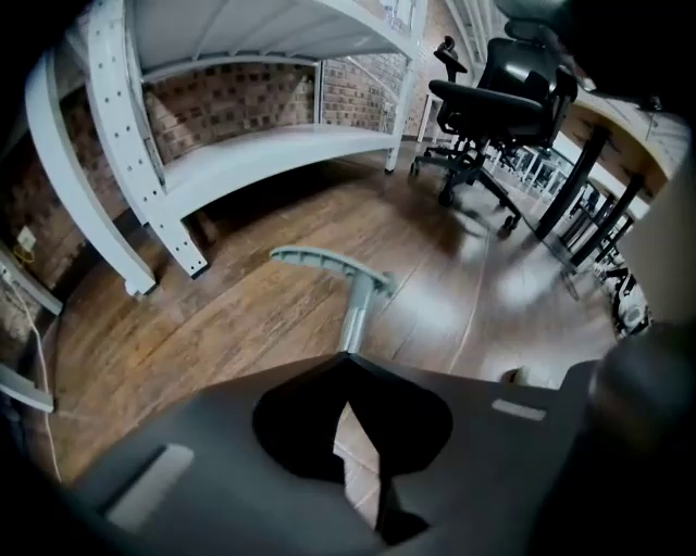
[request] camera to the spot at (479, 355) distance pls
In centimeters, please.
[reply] 25.4 cm
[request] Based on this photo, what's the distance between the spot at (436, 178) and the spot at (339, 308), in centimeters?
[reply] 101.3 cm
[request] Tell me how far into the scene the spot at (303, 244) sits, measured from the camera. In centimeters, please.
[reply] 39.1 cm
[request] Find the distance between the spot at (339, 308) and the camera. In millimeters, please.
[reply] 298 mm
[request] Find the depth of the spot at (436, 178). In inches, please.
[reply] 33.2 in
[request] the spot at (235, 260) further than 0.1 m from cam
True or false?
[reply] true
